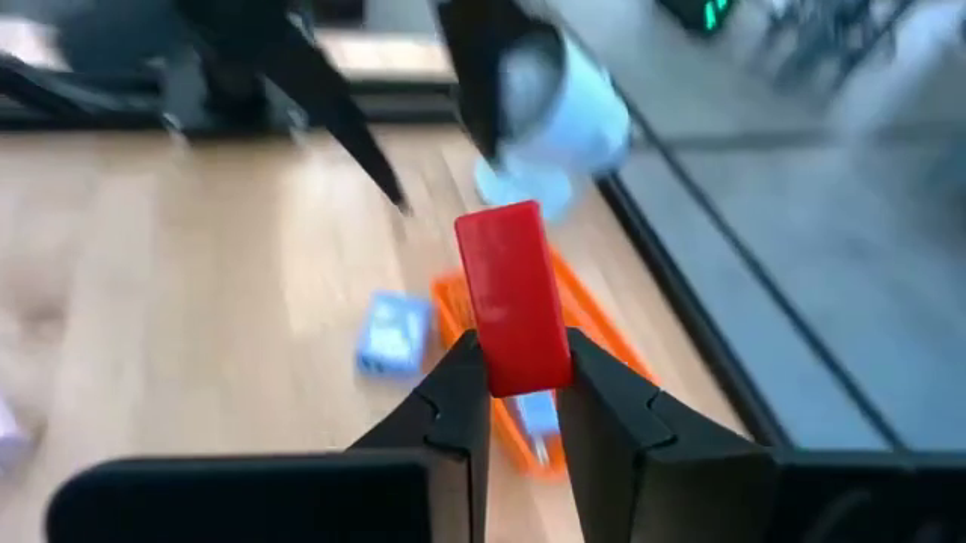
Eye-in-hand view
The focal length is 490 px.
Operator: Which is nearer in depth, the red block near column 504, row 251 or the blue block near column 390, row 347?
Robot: red block
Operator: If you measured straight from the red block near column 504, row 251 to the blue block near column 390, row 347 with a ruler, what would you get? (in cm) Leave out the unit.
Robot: 27.1
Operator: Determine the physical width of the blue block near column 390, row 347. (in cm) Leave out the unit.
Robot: 4.4
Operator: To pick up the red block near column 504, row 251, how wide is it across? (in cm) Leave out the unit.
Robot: 1.6
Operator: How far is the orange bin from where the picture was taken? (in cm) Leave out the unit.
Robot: 38.5
